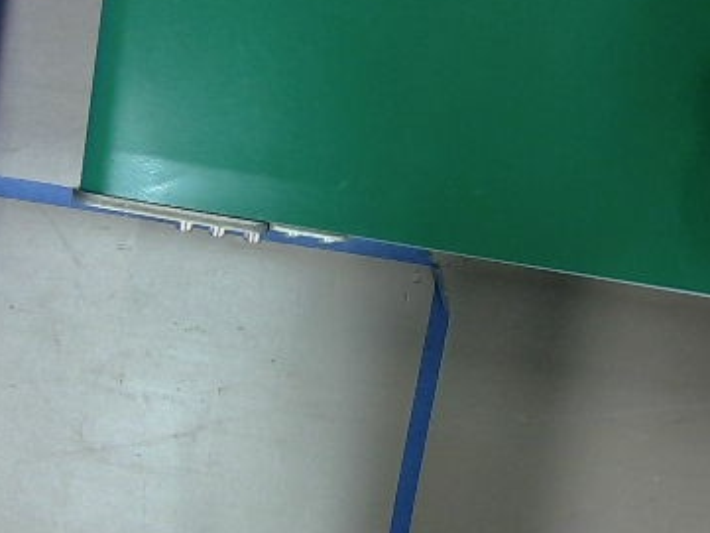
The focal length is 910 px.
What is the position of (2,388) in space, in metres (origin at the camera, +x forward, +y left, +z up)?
(0.459, 0.176, -0.061)

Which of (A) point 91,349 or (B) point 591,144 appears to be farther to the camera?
(A) point 91,349

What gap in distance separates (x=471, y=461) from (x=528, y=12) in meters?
0.22

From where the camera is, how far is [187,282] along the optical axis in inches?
17.81

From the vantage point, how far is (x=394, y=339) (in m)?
0.46

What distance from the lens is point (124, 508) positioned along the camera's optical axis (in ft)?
1.53

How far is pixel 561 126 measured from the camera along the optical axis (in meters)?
0.37

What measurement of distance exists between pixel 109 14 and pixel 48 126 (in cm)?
9.6

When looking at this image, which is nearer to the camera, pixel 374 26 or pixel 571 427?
pixel 374 26

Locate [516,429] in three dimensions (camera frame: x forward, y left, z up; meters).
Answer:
(0.462, -0.082, -0.083)

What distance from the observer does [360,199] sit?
37.5cm

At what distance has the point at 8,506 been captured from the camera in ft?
1.53

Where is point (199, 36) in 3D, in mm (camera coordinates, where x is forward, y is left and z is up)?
(369, 62, 92)

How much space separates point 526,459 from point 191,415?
17.2cm

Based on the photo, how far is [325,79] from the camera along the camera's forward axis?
14.60 inches

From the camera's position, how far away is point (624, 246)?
1.238 ft

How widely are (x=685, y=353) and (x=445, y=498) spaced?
0.14 m

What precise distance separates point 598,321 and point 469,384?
7.2 cm

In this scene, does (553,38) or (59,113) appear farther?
(59,113)

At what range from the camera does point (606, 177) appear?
0.38 metres
